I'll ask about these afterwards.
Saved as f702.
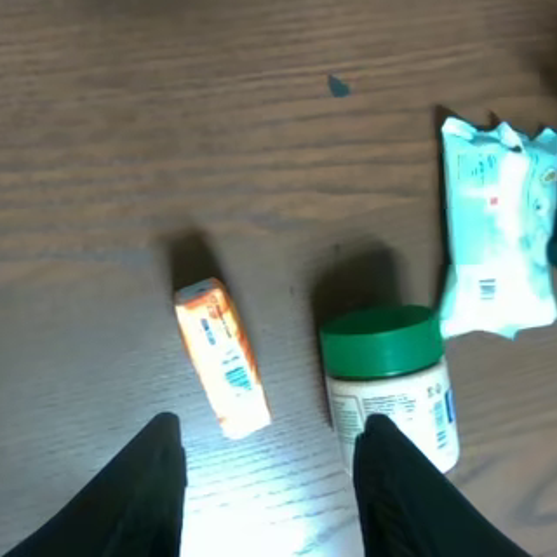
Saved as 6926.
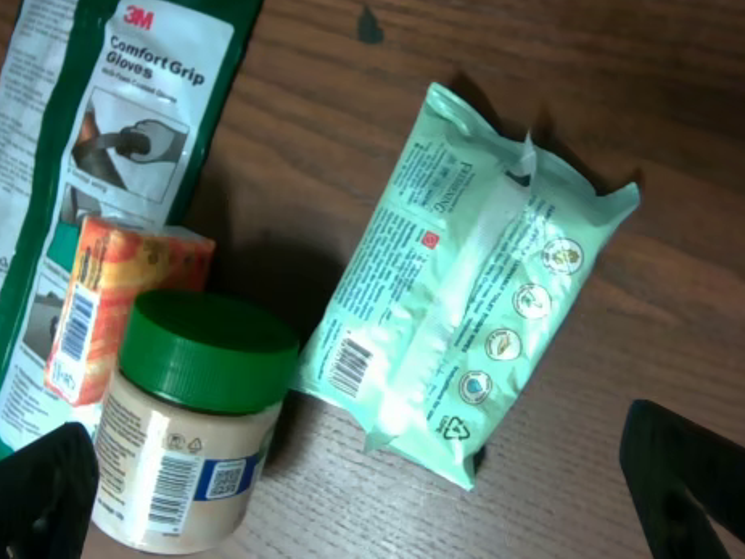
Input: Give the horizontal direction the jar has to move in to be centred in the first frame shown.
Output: left
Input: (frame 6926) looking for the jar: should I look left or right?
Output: left
